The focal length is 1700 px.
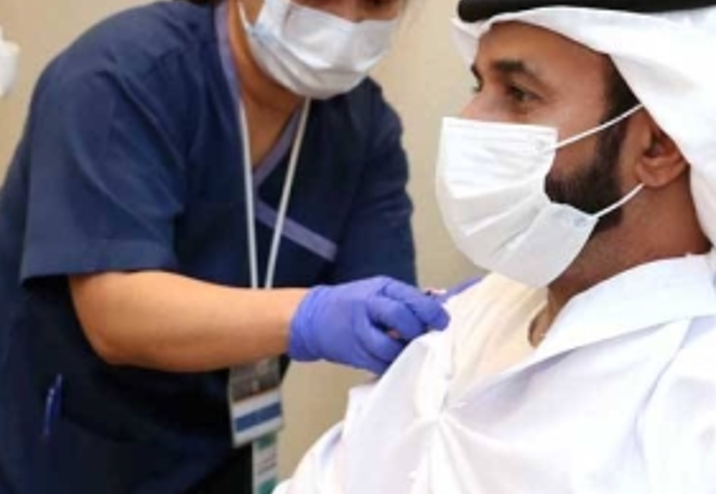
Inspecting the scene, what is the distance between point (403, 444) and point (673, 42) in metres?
0.46

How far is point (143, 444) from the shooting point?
2.03 meters

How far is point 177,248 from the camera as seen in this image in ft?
6.63

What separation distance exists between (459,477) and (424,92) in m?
0.95

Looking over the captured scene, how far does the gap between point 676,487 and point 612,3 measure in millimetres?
396

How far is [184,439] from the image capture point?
205 cm

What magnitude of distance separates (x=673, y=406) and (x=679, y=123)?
9.0 inches

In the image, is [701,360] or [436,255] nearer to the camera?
[701,360]

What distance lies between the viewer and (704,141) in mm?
1366

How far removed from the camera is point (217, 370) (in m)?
2.01

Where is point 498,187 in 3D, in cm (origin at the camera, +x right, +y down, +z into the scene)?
(12, -5, 145)

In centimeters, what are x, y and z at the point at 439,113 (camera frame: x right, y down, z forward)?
(11, -18, 231)

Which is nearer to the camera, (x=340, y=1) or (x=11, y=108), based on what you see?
(x=340, y=1)

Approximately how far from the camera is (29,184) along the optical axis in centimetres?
197

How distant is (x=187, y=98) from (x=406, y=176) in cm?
34

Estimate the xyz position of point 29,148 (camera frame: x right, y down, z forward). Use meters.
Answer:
(-0.38, -0.11, 1.98)

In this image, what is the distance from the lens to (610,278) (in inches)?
57.9

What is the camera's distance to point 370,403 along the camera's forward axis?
5.53 feet

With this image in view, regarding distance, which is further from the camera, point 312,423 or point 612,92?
point 312,423

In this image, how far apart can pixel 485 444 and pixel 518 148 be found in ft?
0.84

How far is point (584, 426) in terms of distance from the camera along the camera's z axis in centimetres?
140

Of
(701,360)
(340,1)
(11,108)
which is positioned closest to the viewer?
(701,360)

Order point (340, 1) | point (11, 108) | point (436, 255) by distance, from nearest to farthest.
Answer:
point (340, 1) → point (436, 255) → point (11, 108)
